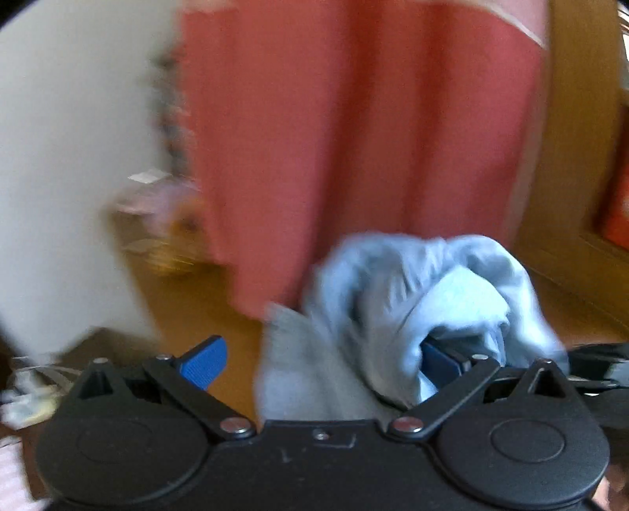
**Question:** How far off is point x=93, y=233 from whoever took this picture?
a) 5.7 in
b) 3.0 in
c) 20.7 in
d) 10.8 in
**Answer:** c) 20.7 in

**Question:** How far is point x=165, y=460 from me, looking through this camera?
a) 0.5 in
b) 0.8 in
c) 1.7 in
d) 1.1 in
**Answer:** c) 1.7 in

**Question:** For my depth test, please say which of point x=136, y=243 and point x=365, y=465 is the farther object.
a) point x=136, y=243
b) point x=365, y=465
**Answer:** a) point x=136, y=243

